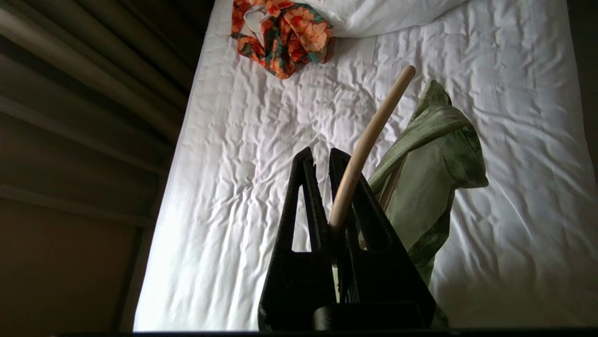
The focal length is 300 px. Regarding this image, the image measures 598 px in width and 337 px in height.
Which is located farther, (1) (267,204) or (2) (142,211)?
(2) (142,211)

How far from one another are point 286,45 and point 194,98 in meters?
0.417

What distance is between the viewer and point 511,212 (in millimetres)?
655

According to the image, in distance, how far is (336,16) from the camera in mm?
898

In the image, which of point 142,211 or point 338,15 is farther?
point 142,211

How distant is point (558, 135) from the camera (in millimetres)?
674

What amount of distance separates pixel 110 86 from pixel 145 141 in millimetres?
456

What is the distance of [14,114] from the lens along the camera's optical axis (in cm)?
130.0

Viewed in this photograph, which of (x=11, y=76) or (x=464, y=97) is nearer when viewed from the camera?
(x=464, y=97)

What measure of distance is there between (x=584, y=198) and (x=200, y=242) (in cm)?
96.3

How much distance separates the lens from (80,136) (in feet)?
4.950

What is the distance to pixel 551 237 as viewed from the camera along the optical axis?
0.617 m

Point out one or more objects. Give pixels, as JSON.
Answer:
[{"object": "hanger", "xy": [368, 140]}]

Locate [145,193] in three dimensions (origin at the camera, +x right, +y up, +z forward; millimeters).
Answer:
(-973, -139, 1886)

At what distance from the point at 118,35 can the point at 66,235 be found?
1.053m

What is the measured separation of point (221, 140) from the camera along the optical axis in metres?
1.014

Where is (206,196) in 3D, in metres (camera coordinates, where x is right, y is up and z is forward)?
(-0.301, -0.081, 0.963)

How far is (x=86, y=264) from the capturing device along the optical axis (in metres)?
1.631
